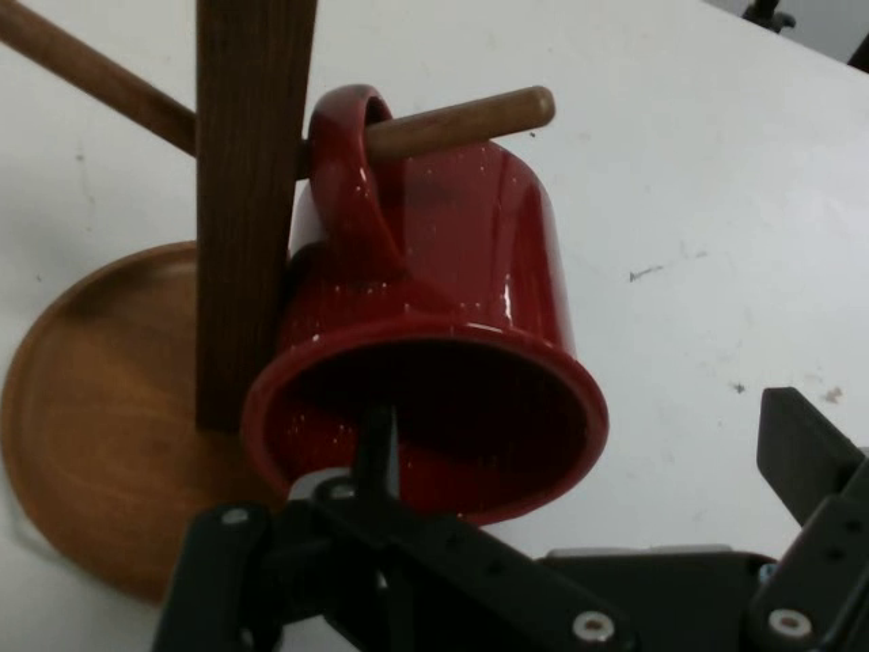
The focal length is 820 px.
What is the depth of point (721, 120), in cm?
48.1
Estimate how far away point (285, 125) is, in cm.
17.9
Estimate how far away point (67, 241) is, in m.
0.339
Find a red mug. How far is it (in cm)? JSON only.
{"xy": [427, 304], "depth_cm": 19.5}
